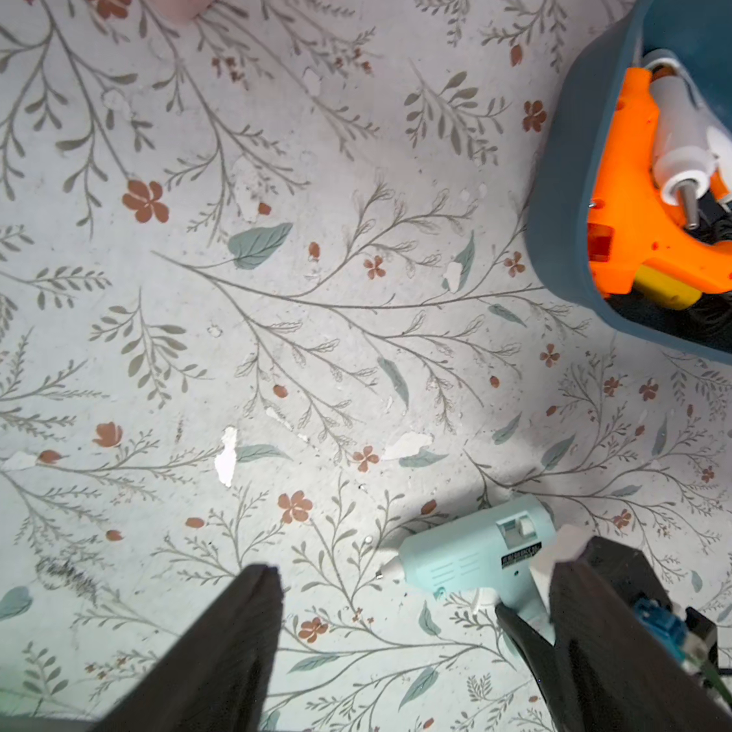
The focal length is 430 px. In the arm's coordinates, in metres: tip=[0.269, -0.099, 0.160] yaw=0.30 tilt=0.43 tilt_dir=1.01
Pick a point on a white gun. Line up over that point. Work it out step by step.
White gun: pixel (682, 137)
Going straight down, the gripper lands at: (333, 384)
Error right in the picture ≈ 0.168 m
Error up in the picture ≈ 0.119 m
Picture right, in the arm's axes = (cos(yaw), sin(yaw)) = (cos(0.30), sin(0.30)) = (0.955, 0.296)
Picture up, in the arm's axes = (-sin(yaw), cos(yaw)) = (-0.296, 0.955)
Move = error right · picture right + error up · picture up = 0.168 · (0.955, 0.296) + 0.119 · (-0.296, 0.955) = (0.125, 0.163) m
New position = tip + move = (0.269, -0.099) + (0.125, 0.163) = (0.394, 0.064) m
Length of the move = √(0.125² + 0.163²) = 0.205 m
Lined up to begin with (within 0.02 m)? 0.205 ≥ 0.02, so no
